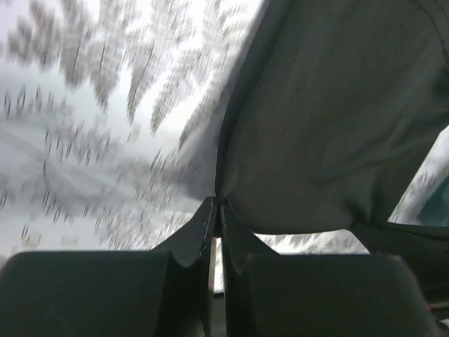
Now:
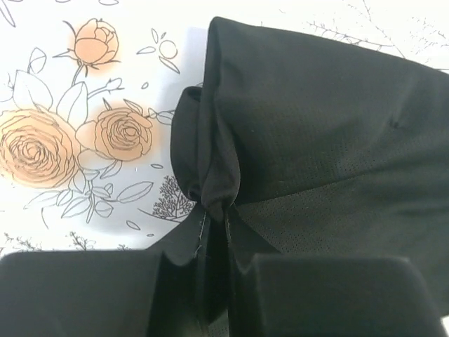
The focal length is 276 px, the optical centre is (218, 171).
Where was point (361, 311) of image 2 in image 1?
on the gripper
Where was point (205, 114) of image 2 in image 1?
out of view
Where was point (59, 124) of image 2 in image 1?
out of view
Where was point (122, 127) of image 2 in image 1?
out of view
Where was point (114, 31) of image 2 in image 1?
out of view
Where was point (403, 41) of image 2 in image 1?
out of view
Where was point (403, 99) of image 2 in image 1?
out of view
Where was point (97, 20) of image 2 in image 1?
out of view
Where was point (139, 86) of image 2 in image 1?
out of view
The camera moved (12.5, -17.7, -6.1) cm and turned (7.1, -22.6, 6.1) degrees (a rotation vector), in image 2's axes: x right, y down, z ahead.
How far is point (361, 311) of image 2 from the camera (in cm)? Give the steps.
Same point in image 1: it moves with the camera, so can't triangulate
Depth by eye: about 3.0 cm
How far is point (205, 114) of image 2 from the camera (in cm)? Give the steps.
Same point in image 1: out of view, so can't triangulate
Depth by eye: about 12.9 cm
